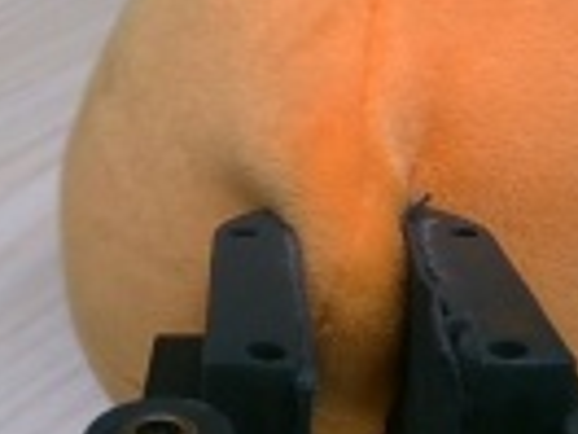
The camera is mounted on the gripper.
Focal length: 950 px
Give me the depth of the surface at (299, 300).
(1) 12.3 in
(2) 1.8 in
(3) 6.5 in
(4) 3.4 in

4

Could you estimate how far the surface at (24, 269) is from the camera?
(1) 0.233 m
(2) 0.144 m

1

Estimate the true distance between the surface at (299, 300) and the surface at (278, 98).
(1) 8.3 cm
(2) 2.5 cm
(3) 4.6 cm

2

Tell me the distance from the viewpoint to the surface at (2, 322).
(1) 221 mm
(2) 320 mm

1

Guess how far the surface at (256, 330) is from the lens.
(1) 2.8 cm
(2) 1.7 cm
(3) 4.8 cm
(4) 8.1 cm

4

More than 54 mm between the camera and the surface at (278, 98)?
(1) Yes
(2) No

1

